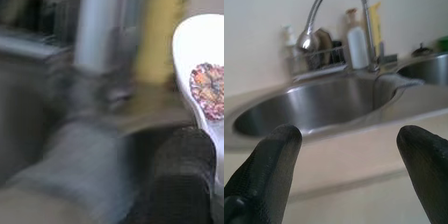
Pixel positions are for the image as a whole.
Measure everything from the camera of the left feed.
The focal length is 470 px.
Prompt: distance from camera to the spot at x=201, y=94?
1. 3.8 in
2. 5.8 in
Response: 2. 5.8 in

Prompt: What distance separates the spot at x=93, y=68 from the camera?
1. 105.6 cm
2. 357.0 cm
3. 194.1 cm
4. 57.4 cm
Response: 4. 57.4 cm

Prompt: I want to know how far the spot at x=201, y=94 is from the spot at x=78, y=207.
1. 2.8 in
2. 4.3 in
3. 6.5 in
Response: 3. 6.5 in

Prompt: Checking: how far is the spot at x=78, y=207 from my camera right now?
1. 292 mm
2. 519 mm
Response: 1. 292 mm

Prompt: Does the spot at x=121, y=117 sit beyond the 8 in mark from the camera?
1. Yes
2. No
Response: 1. Yes

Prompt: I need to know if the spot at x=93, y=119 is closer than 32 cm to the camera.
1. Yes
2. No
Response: 2. No

